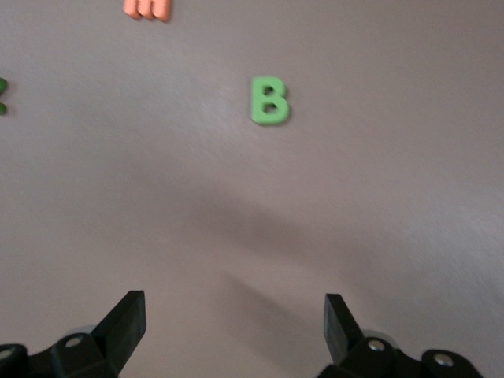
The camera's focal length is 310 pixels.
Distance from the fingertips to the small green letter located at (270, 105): 13.5 centimetres.
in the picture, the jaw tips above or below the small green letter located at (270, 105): Below.
